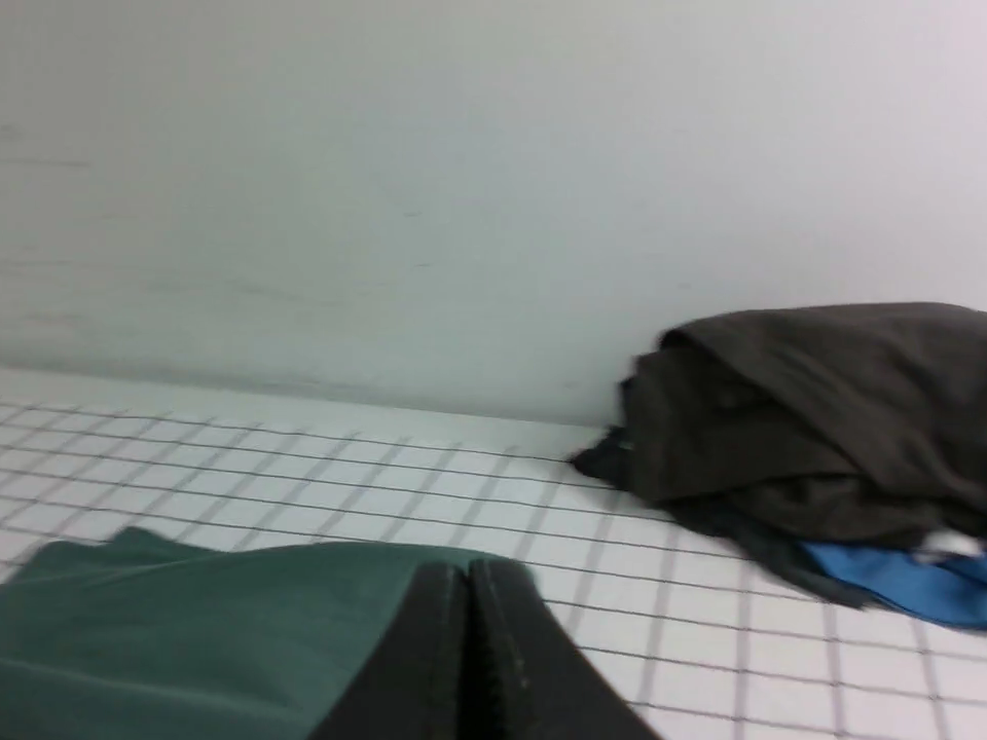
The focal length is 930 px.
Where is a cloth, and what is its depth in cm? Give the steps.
Position in the image: (873, 419)
Edges: (847, 542), (856, 306)
Size in the image = sqrt((856 - 847)^2 + (542 - 306)^2) = 236 px
Real size: about 16.5 cm
Depth = focal length * real size / size in the image = 930 * 16.5 / 236 = 65.0 cm
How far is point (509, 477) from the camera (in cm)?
73.0
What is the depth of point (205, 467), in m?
0.763
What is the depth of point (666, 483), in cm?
67.4
